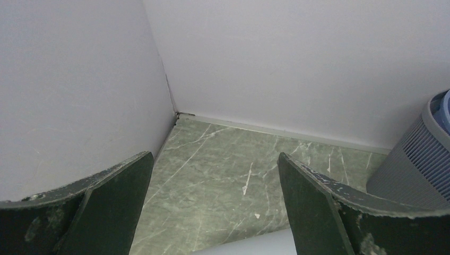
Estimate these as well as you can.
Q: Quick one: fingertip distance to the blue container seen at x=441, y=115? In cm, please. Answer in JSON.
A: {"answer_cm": 44}
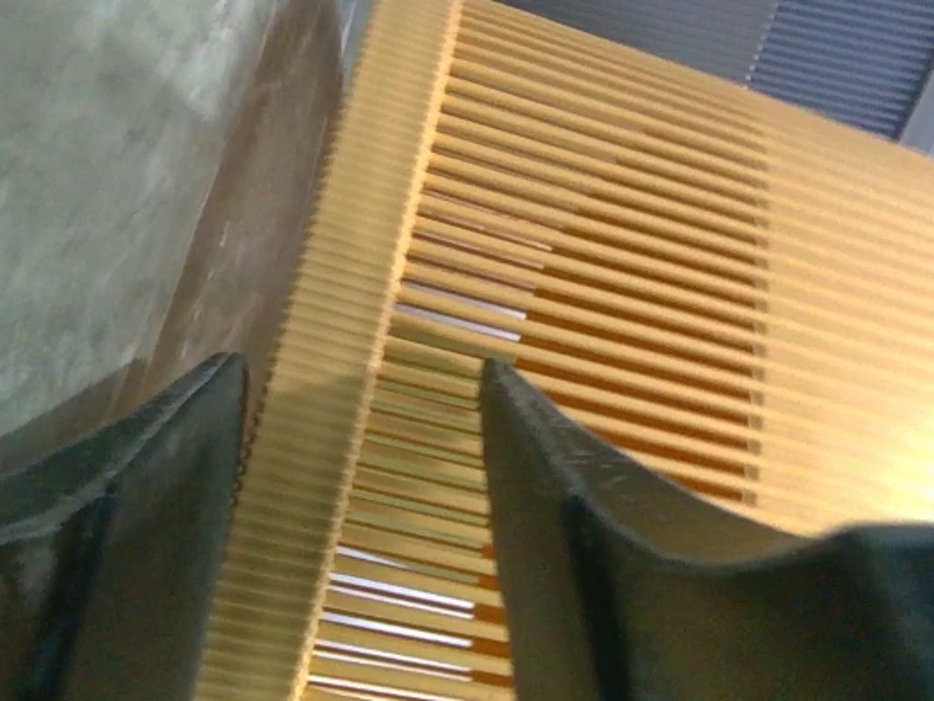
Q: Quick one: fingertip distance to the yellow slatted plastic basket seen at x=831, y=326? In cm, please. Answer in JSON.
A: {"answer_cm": 10}
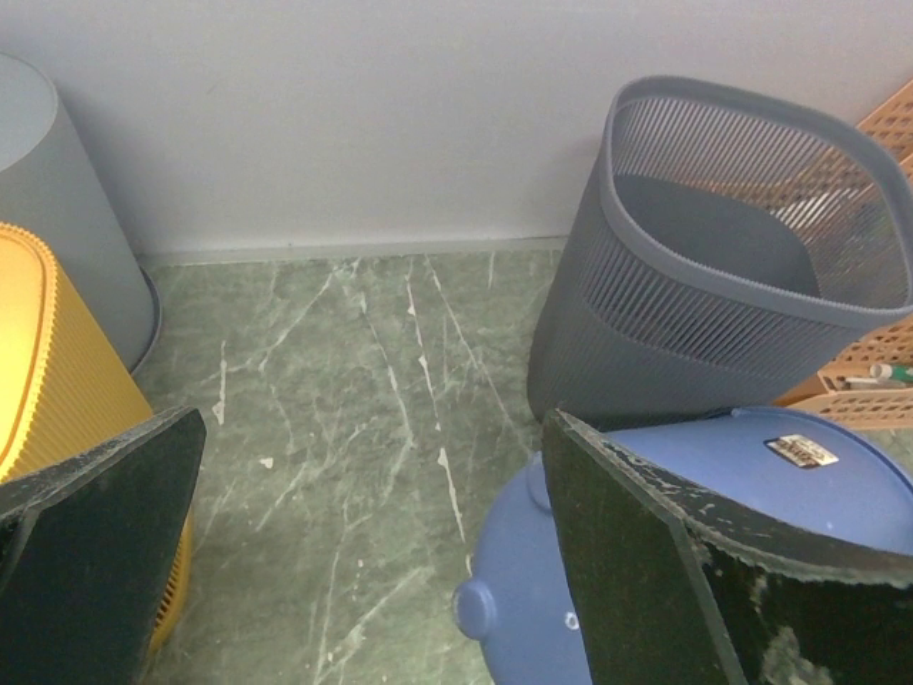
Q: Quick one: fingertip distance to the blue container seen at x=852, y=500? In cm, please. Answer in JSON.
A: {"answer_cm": 39}
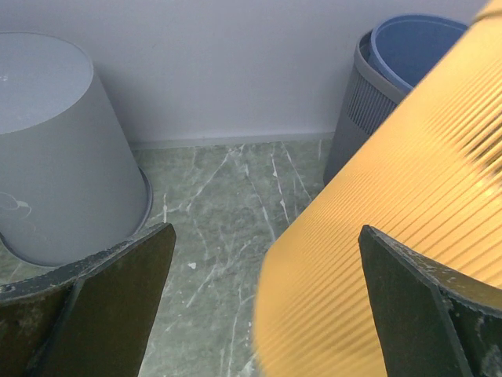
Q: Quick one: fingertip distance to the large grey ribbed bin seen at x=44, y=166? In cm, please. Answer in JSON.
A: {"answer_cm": 36}
